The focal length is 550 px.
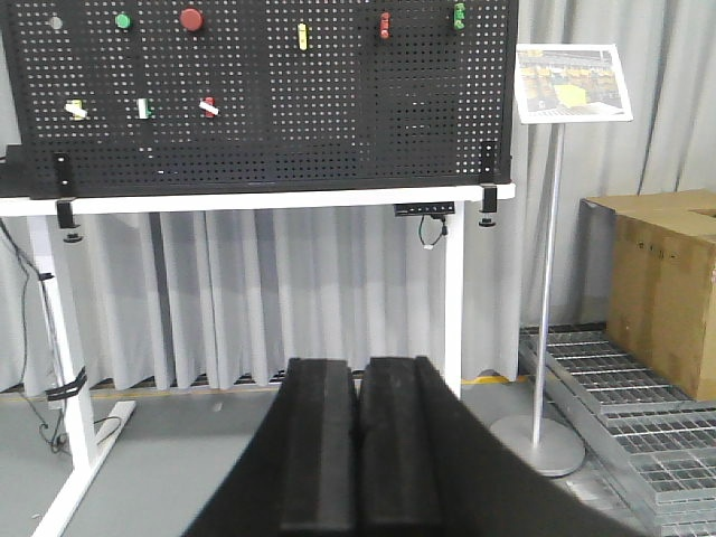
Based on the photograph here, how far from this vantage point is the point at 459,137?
3.837ft

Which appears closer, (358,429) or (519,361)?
(358,429)

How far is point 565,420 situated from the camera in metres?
1.783

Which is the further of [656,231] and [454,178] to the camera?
[656,231]

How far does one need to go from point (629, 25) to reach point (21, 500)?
2273mm

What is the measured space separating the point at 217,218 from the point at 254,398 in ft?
2.134

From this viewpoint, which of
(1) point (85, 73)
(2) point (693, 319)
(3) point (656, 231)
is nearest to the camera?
(1) point (85, 73)

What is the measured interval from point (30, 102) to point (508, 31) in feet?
3.121

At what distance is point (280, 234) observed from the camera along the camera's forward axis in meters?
1.859

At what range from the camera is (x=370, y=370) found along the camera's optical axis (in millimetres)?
109

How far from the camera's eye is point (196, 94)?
1.105 meters

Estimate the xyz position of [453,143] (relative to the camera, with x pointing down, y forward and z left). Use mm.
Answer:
(-227, 1172, -206)

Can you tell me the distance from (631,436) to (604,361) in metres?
0.336

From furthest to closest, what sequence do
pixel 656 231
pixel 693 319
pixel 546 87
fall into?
pixel 656 231
pixel 693 319
pixel 546 87

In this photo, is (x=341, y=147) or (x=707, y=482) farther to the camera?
(x=707, y=482)

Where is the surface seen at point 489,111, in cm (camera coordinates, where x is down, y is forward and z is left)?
(-29.2, 115.9, -27.8)

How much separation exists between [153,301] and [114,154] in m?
0.886

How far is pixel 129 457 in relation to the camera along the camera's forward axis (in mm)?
1675

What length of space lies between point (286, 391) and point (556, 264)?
216.1 cm

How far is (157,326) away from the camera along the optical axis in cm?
192.8

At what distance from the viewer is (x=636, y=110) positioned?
1.941 metres

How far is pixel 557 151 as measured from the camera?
1443 millimetres

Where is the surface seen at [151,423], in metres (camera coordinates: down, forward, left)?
(0.570, 1.837, 0.673)
